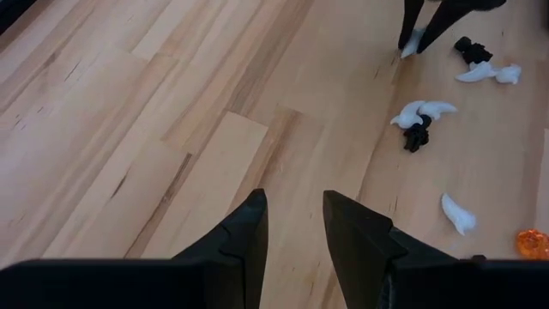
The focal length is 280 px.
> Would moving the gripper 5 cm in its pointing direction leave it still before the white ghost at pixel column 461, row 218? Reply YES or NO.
YES.
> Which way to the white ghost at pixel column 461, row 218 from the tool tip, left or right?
Right.
